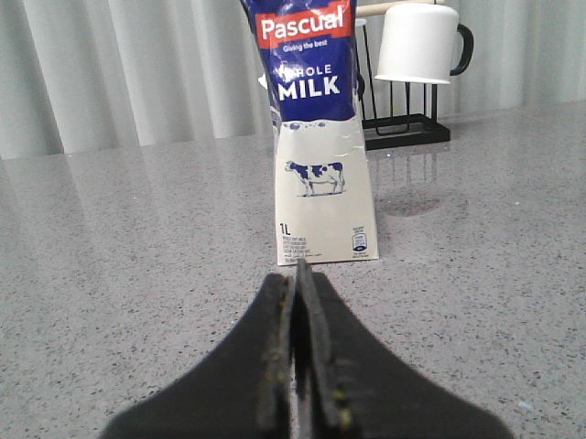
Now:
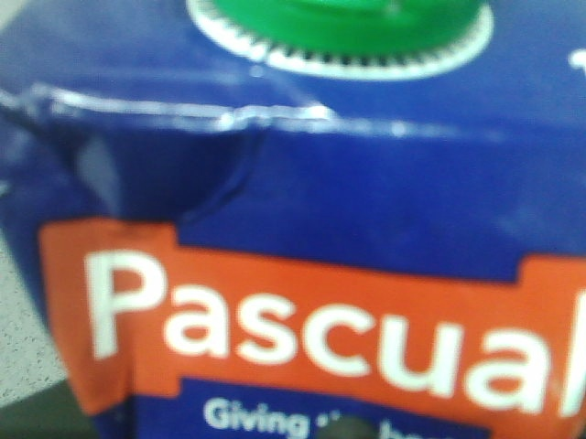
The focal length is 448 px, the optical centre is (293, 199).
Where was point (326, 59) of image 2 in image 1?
out of view
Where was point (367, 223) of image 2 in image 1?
out of view
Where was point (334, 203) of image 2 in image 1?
out of view
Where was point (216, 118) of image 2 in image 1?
out of view
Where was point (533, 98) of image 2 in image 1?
out of view
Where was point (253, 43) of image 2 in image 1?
out of view
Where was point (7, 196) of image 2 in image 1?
out of view
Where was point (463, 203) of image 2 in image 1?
out of view
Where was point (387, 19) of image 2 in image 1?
out of view
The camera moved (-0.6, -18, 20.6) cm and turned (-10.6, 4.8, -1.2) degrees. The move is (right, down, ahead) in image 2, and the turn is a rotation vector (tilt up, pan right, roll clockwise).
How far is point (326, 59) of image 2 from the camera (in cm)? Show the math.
Match in image 1: out of view, so can't triangulate
Depth by eye ≈ 5.4 cm
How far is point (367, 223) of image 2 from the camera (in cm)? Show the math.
Match in image 1: out of view, so can't triangulate
Depth by eye ≈ 4.5 cm
